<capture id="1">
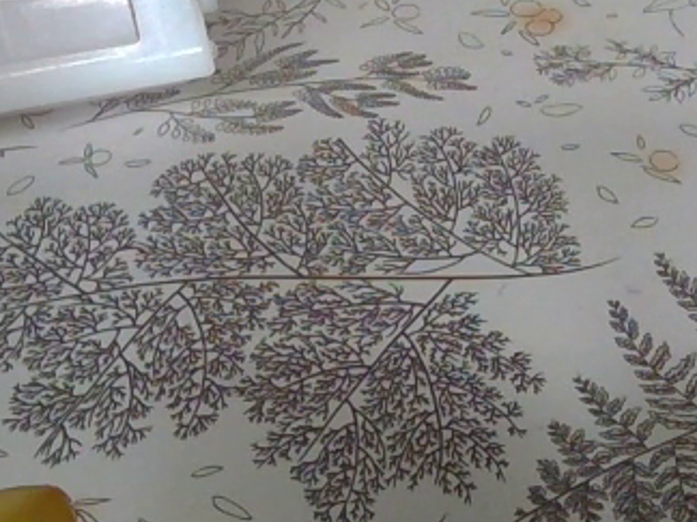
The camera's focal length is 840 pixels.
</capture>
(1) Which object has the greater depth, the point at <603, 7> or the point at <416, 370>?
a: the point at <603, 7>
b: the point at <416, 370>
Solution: a
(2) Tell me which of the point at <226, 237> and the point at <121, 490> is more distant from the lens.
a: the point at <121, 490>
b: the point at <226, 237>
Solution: b
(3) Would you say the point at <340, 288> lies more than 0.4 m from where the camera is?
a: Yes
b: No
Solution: b
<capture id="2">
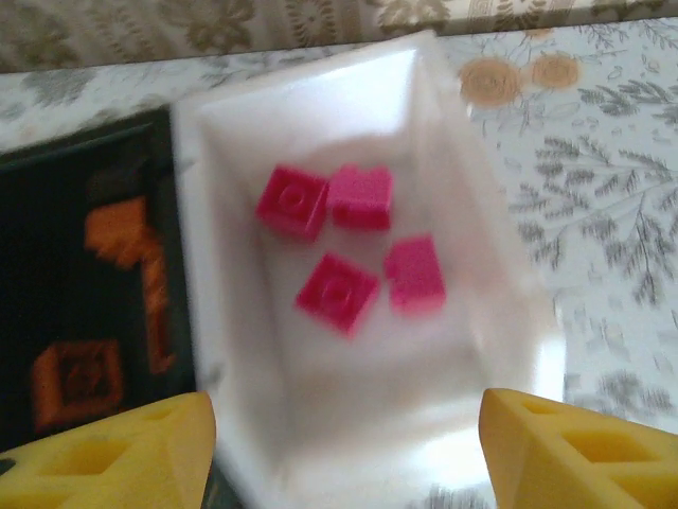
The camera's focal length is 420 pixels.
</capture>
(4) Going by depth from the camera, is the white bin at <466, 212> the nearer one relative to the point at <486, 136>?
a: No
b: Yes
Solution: b
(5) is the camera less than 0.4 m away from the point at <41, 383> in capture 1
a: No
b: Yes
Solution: b
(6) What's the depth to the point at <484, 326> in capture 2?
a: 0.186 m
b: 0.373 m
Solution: a
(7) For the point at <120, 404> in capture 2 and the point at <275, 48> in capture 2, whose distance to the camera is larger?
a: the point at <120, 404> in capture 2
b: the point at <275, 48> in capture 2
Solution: b
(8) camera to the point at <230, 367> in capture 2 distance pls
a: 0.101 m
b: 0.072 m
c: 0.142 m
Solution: c
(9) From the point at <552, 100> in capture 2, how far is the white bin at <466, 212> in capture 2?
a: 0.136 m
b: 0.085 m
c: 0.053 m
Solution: a
